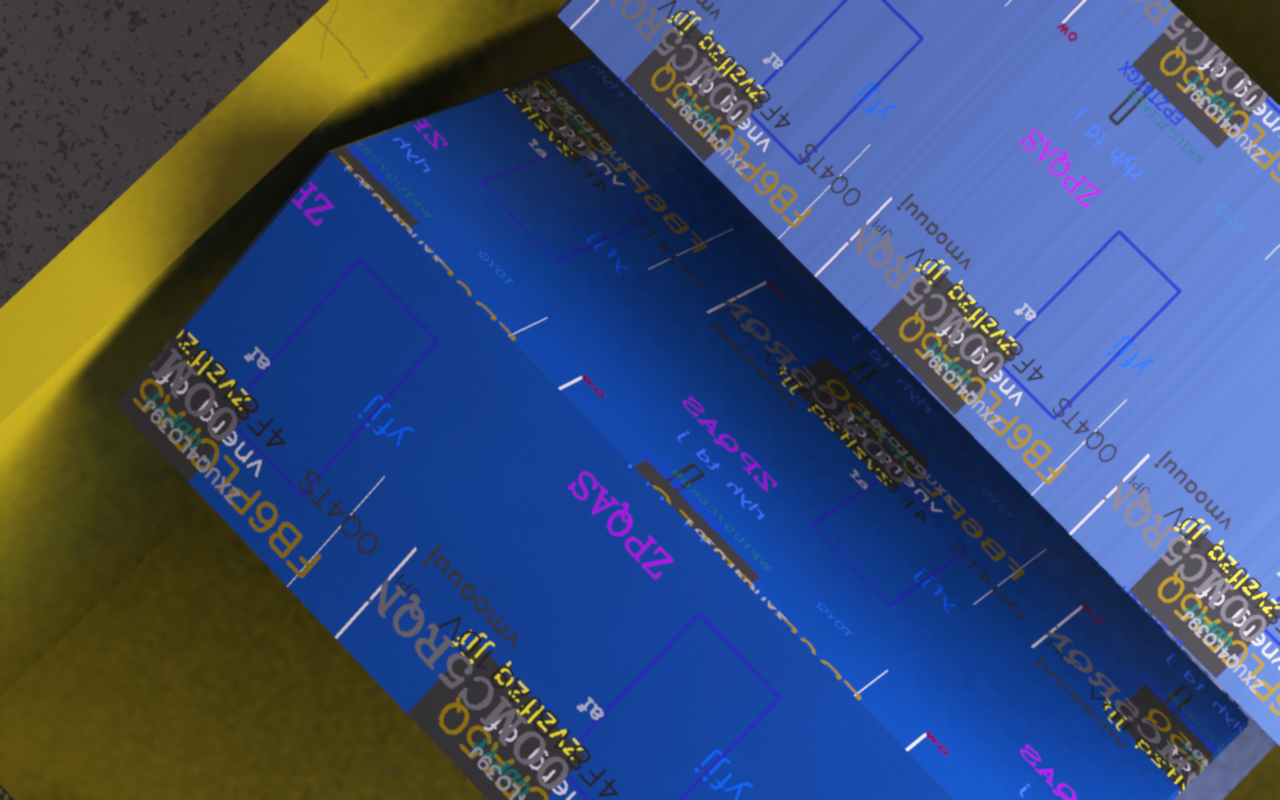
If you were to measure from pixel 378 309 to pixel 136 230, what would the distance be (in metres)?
0.046

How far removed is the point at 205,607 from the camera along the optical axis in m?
0.938

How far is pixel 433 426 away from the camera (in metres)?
0.709

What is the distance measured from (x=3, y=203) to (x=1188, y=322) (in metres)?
0.351

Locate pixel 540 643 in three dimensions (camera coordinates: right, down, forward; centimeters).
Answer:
(-1.5, 3.8, 71.0)

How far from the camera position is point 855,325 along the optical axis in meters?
0.785

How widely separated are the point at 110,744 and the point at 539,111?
8.91 inches

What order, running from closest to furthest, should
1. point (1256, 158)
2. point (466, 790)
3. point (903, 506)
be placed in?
1. point (1256, 158)
2. point (903, 506)
3. point (466, 790)

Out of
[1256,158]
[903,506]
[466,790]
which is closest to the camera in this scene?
[1256,158]

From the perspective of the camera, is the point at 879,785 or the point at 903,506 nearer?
the point at 879,785

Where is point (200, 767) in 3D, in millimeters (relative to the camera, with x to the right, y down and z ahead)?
(-89, 75, 934)

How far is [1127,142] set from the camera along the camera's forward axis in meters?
0.679

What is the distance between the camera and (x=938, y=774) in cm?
69.0

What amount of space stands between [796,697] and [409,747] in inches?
9.91

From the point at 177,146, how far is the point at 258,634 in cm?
22.5

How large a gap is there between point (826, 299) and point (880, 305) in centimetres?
9.9

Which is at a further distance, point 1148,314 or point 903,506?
point 903,506

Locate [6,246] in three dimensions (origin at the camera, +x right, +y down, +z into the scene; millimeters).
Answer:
(-131, -32, 951)

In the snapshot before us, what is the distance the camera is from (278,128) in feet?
2.396

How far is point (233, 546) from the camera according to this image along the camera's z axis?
94.0cm

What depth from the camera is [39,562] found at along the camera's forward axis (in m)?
0.849

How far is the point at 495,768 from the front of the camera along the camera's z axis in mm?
718
